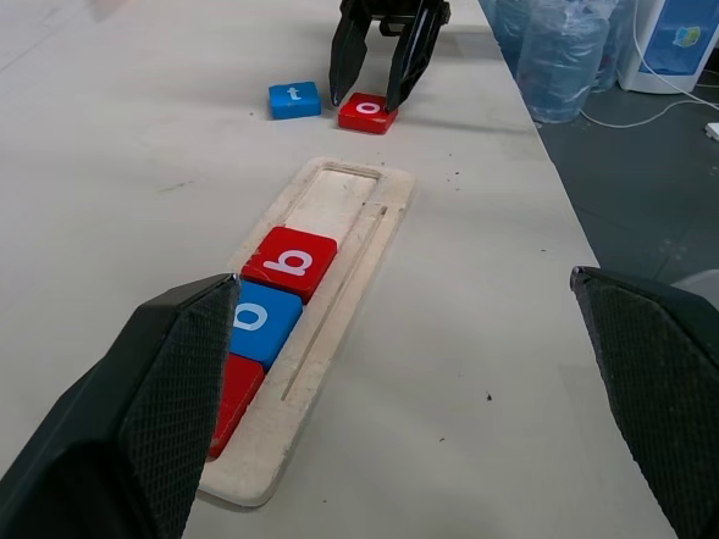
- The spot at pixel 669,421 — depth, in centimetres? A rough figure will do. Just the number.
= 7
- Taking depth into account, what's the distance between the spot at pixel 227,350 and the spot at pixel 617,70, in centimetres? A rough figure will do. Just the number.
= 174
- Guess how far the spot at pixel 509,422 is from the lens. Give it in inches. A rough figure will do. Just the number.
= 6
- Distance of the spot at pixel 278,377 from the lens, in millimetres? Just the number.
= 151
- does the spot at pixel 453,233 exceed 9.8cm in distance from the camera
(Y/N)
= Y
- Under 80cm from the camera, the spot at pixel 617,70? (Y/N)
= N
